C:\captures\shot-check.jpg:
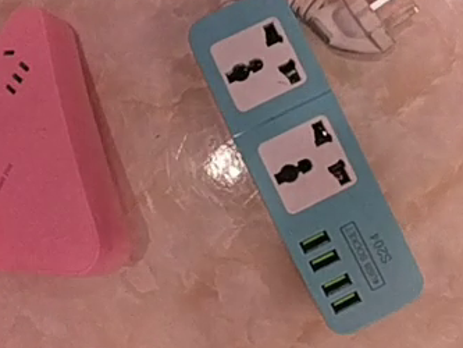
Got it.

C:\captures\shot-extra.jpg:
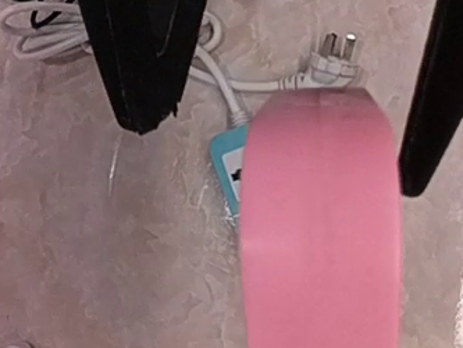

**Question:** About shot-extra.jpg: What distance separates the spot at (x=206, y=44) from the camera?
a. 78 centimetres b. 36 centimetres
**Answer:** b

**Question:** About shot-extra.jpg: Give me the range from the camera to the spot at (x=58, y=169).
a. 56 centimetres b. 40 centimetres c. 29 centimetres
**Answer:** b

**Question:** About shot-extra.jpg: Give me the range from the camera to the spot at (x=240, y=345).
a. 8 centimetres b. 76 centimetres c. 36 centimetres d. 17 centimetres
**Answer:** c

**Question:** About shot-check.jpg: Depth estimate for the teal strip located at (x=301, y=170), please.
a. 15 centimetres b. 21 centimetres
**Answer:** b

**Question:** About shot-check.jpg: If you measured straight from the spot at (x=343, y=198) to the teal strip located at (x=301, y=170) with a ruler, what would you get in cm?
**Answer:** 2 centimetres

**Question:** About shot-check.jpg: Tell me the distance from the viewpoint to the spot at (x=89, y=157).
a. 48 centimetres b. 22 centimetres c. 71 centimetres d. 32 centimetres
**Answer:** b

